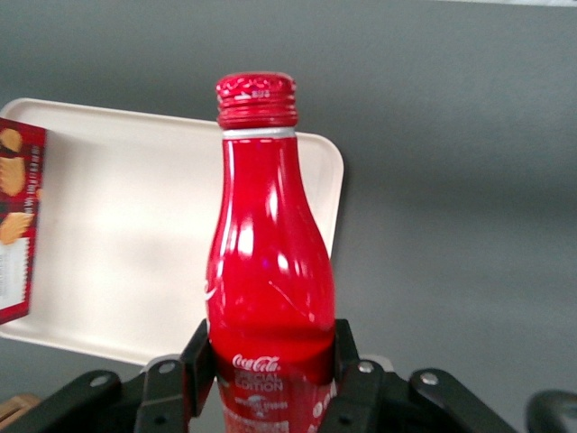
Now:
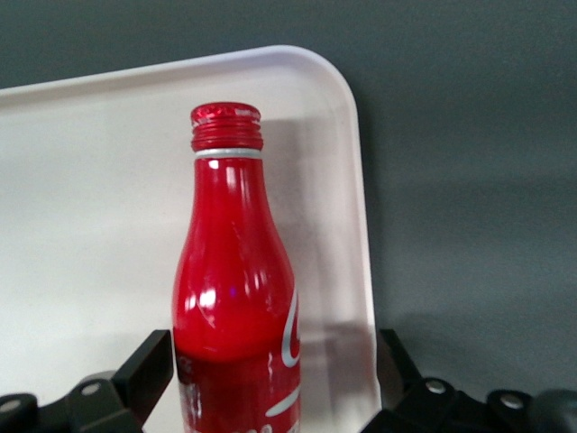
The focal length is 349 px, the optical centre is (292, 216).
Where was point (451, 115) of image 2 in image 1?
[383, 184]
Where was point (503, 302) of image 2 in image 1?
[386, 274]
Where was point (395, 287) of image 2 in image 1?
[340, 256]
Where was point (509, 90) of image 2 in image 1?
[411, 180]
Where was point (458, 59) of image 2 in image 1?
[392, 161]
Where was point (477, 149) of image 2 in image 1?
[391, 202]
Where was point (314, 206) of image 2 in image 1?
[312, 210]
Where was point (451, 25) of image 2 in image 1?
[393, 145]
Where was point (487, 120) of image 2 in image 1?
[398, 191]
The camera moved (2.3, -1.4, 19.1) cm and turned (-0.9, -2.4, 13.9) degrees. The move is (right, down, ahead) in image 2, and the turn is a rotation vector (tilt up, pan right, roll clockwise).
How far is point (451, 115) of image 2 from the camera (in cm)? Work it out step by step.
Match in image 1: (383, 184)
Lens distortion: small
Without the rotation = (383, 184) rotated by (0.9, 2.4, -13.9) degrees = (388, 155)
Parallax in x = 388 − 451 = -63 px
Pixels from centre = 388 − 292 = 96 px
Depth = (focal length × move right − pixels from centre × move ahead) / parallax = (349 × 2.3 − 96 × 19.1) / (-63) = (802.7 − 1833.6) / (-63) = -1030.9 / (-63) = 16.4 cm
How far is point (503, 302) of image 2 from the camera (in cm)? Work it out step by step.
Match in image 1: (386, 274)
Lens distortion: small
Without the rotation = (386, 274) rotated by (0.9, 2.4, -13.9) degrees = (412, 243)
Parallax in x = 412 − 503 = -91 px
Pixels from centre = 412 − 292 = 120 px
Depth = (focal length × move right − pixels from centre × move ahead) / parallax = (349 × 2.3 − 120 × 19.1) / (-91) = (802.7 − 2292) / (-91) = -1489.3 / (-91) = 16.4 cm
